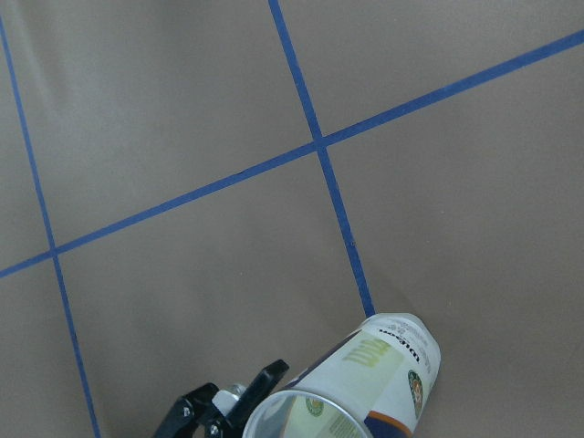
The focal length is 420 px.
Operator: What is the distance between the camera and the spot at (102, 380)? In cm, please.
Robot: about 54.1 cm
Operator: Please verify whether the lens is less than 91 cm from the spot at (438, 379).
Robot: yep
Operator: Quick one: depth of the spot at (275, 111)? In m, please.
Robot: about 0.434 m
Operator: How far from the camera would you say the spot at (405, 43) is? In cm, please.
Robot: about 38.2 cm
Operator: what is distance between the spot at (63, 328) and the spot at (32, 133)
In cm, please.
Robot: about 26.9 cm
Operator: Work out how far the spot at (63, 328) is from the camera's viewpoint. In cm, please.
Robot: about 56.6 cm
